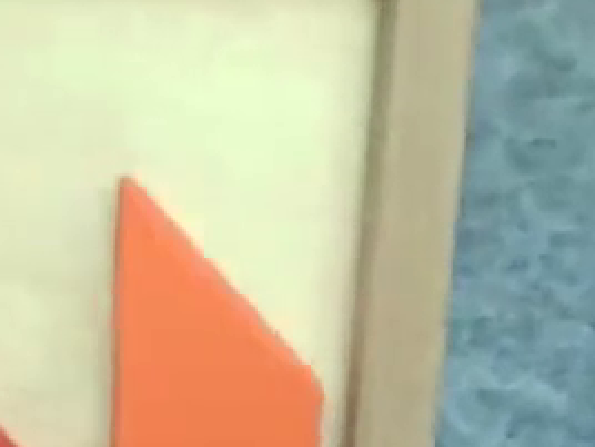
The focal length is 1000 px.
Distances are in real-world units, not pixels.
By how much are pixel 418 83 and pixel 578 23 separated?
0.02 meters

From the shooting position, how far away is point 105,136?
0.12 m

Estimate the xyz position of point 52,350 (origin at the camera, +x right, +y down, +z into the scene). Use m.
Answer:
(-0.031, 0.016, 0.124)

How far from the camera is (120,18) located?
12.3cm

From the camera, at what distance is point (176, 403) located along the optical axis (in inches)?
4.69

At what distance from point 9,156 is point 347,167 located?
0.137 feet

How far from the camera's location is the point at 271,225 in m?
0.12

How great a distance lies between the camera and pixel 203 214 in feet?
0.41

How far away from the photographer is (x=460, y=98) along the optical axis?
120 millimetres

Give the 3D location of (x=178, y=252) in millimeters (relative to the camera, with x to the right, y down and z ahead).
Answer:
(-14, 3, 118)

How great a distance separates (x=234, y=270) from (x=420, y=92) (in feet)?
0.10

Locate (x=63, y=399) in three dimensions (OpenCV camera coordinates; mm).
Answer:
(-30, 22, 124)

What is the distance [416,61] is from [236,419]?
1.82 inches

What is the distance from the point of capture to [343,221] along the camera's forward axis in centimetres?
12.5

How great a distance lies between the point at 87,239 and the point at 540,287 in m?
0.06

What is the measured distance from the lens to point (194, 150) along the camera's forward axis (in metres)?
0.12

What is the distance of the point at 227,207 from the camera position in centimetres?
12.5

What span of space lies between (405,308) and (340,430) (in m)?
0.02
